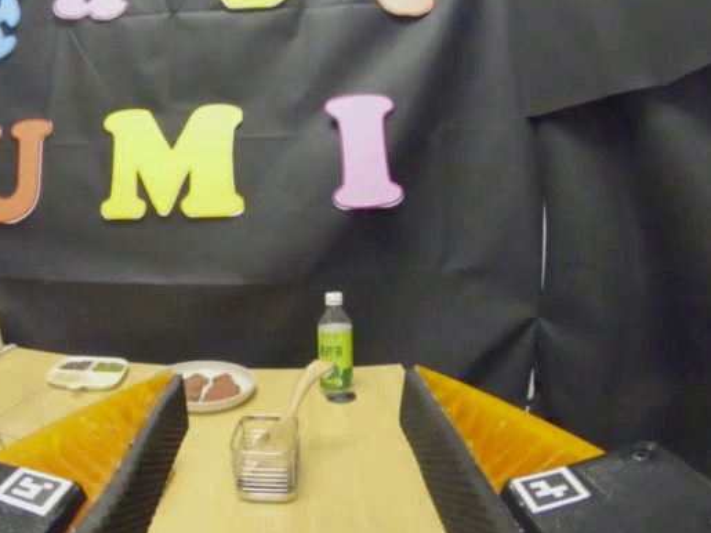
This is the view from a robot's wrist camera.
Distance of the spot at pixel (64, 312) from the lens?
I'd say 94.1 cm.

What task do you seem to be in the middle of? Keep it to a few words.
Possibly handling a wooden utensil

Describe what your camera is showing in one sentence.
Two gripper fingers with orange pads frame a light wooden table holding a wire basket with a wooden utensil, a green-labelled bottle, a plate of brown food and a small divided dish, in front of a black backdrop with colourful letters.

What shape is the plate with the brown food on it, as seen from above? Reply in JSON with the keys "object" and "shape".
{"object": "plate", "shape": "round"}

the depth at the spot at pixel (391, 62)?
It's 98.3 cm away.

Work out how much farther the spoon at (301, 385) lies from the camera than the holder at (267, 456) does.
Close to 10.0 cm.

